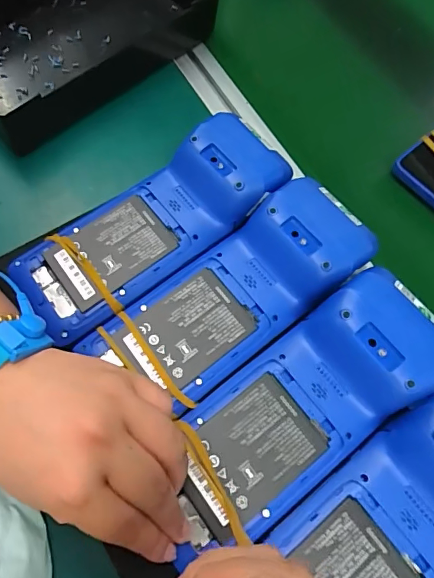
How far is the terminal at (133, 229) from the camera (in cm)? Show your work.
Opposite edges: (34, 311), (264, 143)
Real size ≈ 22.5 cm
Size in the image = sqrt((264 - 34)^2 + (311 - 143)^2) = 285 px
Focal length ≈ 440 px
Depth = focal length * real size / size in the image = 440 * 22.5 / 285 = 34.7 cm
